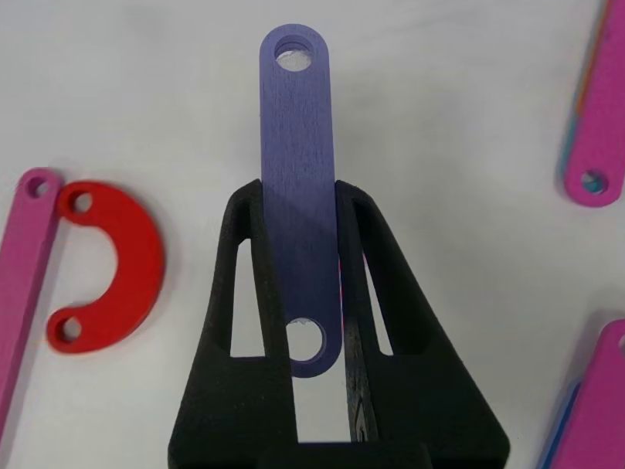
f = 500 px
**Question:** Let me know the depth of the purple strip at column 297, row 177.
**Answer:** 12.4 centimetres

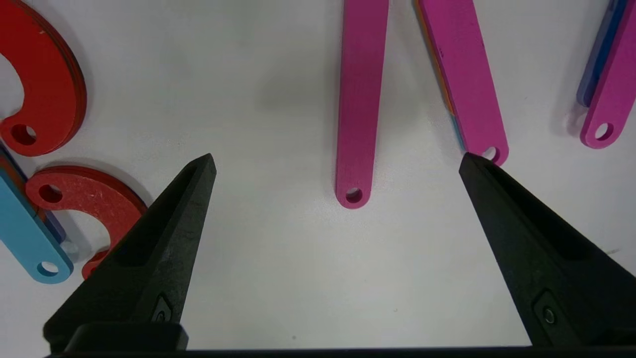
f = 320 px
**Question:** Let me know the depth of the upright pink strip at column 464, row 74.
**Answer:** 14.4 centimetres

